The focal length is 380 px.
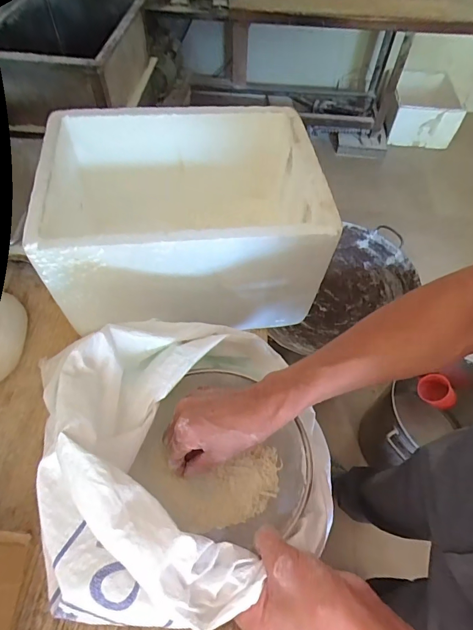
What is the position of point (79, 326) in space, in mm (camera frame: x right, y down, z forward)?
(-280, 21, 678)

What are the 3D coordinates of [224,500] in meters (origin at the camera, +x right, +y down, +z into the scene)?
(-0.014, 0.212, 0.435)

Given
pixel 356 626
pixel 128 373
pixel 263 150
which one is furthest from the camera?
pixel 263 150

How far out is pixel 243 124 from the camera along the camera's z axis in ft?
2.483

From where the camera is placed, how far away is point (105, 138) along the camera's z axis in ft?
2.529

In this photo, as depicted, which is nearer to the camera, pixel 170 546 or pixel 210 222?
pixel 170 546

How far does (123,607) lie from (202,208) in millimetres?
779

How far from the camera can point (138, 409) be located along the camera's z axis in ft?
1.360

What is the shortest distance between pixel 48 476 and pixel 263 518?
223 mm

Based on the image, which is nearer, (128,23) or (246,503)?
(246,503)

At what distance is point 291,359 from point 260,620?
2.560ft

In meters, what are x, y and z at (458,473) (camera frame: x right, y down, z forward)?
(0.327, 0.232, 0.559)

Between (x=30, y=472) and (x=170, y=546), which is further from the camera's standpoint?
(x=30, y=472)

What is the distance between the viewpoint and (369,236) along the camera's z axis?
132.5cm

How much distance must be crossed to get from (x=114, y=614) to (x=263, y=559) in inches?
5.06

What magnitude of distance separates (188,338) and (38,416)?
38.4 centimetres

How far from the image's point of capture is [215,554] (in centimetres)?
31.7

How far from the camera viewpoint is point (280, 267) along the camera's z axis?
61.4 centimetres

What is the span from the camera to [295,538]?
347 mm

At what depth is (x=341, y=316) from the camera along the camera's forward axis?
1.326 metres

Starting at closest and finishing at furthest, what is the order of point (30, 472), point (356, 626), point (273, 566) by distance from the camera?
point (356, 626) < point (273, 566) < point (30, 472)

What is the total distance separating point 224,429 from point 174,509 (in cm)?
11.3

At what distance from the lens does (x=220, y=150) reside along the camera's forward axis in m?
0.811
